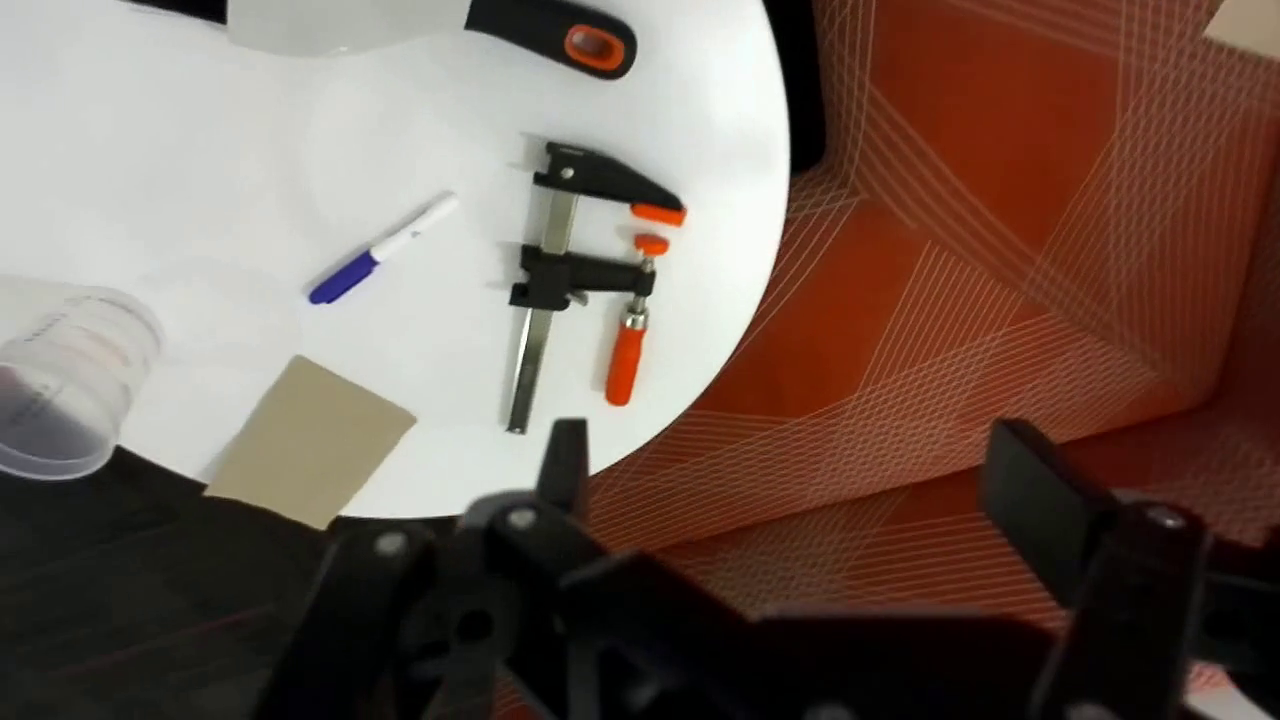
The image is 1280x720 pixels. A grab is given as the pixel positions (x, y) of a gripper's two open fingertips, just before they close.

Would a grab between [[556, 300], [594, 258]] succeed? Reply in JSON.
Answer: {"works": false, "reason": "too_narrow"}

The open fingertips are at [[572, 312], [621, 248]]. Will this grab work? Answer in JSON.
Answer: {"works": true}

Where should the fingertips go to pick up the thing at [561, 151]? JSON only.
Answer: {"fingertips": [[587, 323], [592, 224]]}

